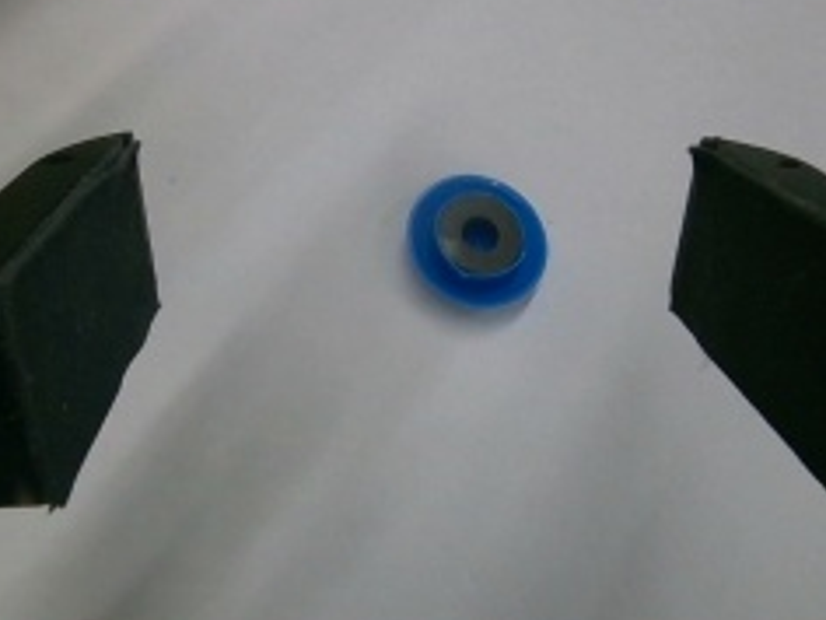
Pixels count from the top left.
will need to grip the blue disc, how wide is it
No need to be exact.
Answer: ~0.03 m
